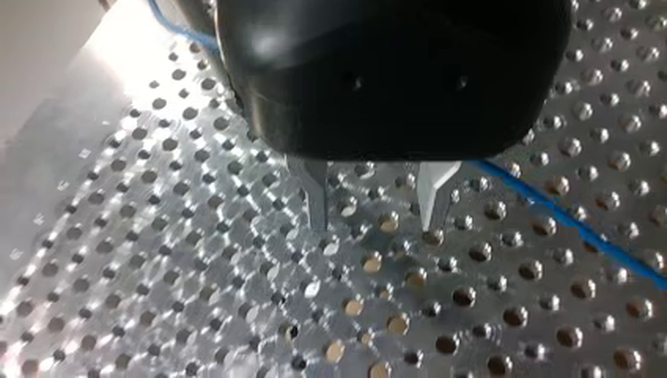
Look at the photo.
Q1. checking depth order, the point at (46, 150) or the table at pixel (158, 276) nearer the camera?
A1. I'd say the table at pixel (158, 276).

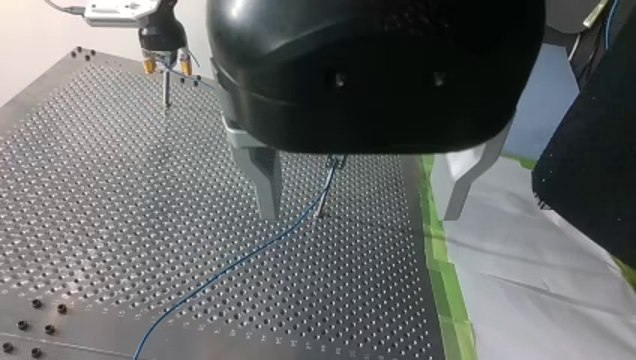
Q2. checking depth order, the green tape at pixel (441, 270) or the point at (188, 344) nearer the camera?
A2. I'd say the point at (188, 344).

